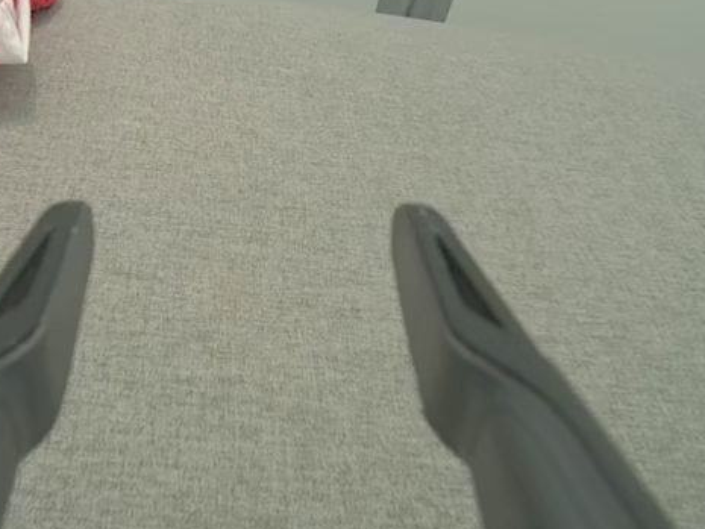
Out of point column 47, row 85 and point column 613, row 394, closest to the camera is point column 613, row 394.
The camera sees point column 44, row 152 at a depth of 0.258 metres.
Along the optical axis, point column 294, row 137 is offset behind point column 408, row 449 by 0.090 metres.
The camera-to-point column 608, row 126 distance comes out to 0.374 metres.
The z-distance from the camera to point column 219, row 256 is 0.242 metres.
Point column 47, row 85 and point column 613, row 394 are 0.239 metres apart.
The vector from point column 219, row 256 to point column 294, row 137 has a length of 0.081 metres.
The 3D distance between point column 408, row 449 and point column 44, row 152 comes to 0.164 metres.
